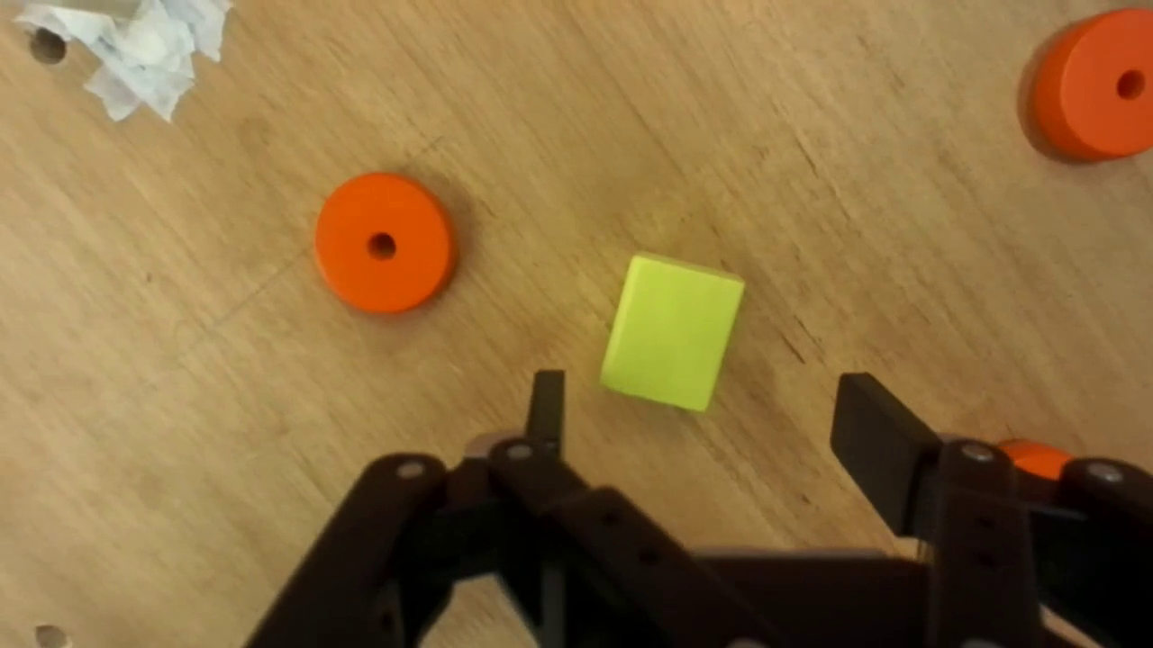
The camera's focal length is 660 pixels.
Question: Which image half, left or right, should the arm drop a lid in so it is on the other side from the orange disc @ x=385, y=246?
Answer: right

Question: If something is placed just left of the green block @ x=678, y=295 in the picture, is it on the side of the green block @ x=678, y=295 that faces the orange disc @ x=385, y=246?
Answer: yes

